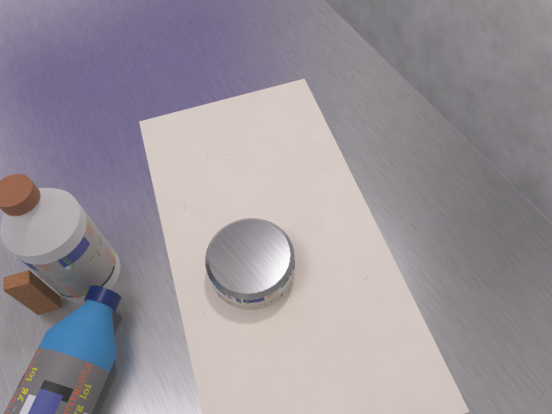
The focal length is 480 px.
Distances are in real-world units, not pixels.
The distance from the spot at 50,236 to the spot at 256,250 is 17.7 centimetres.
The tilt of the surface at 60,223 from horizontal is 57 deg.
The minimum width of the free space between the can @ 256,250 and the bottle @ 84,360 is 8.1 centimetres.
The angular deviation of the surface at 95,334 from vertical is 41 deg.
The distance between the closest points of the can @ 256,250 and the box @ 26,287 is 14.7 centimetres.
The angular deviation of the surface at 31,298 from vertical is 0 deg.
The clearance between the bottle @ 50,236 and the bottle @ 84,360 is 0.5 centimetres.
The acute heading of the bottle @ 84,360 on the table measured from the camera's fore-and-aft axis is 19 deg.
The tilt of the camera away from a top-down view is 32 deg.
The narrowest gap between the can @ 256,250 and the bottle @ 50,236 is 9.2 centimetres.
